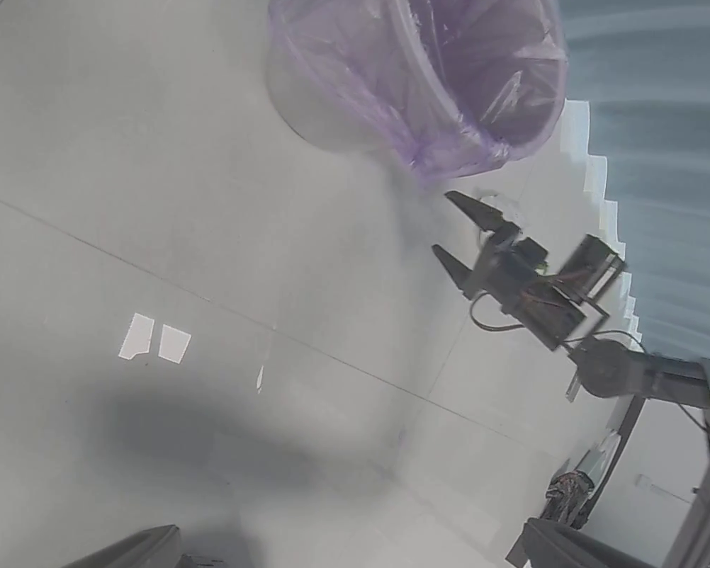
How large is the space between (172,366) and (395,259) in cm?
33.9

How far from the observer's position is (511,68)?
31.7 centimetres

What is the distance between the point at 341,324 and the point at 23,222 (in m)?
0.394

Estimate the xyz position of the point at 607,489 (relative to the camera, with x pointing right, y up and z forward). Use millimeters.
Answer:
(1840, -1397, 2020)

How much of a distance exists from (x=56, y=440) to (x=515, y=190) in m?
0.838

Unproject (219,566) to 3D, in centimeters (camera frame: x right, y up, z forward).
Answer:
(-17.2, -34.8, 35.3)

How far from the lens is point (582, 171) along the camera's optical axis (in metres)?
0.881

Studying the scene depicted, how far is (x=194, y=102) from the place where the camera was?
13.66 inches

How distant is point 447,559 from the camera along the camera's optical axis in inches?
34.98

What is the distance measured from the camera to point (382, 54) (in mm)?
219

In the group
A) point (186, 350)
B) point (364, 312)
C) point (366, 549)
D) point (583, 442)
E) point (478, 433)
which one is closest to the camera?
point (186, 350)

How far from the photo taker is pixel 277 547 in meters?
0.495

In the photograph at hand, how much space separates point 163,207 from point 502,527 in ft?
4.665

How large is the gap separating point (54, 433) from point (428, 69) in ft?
1.545

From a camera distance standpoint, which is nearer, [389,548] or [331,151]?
[331,151]

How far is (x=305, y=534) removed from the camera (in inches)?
20.79

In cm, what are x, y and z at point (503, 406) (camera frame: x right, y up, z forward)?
(38.1, -30.2, 85.1)

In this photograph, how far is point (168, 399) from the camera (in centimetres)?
37.2

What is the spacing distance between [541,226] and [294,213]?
0.607 meters

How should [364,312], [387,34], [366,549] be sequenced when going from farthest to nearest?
[366,549] → [364,312] → [387,34]

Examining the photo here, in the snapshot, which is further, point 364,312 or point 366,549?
point 366,549

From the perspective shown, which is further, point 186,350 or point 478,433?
point 478,433

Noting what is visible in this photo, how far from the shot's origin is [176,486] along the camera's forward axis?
385 millimetres
